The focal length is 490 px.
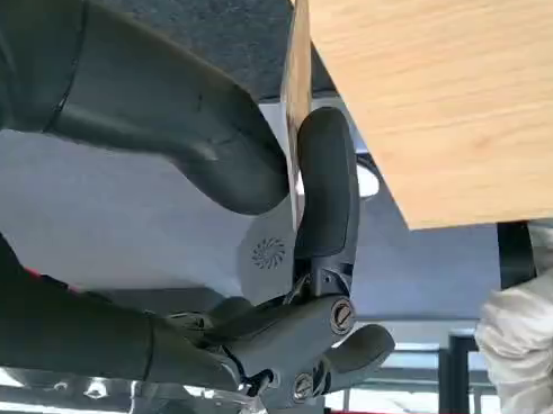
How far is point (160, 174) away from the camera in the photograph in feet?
6.409

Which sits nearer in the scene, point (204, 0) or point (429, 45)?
point (429, 45)

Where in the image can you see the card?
(296, 75)

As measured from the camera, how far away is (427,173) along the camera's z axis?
444 millimetres

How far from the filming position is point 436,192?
46.9 cm

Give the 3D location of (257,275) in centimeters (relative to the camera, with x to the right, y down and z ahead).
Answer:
(-4.8, 17.7, 126.6)

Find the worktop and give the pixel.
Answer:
(547,65)

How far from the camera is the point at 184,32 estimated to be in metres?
1.302

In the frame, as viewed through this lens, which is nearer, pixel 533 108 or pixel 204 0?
pixel 533 108

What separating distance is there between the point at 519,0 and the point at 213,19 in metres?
1.081

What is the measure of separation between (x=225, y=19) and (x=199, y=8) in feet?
0.222

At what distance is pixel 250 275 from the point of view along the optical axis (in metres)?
1.279

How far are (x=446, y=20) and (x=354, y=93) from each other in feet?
0.293

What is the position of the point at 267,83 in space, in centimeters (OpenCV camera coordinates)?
(-2.4, -35.8, 142.6)

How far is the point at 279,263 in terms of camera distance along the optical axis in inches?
48.50

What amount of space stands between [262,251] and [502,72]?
0.985m

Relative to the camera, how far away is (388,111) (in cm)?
37.8

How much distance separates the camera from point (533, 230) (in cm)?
76.2

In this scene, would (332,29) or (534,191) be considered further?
(534,191)
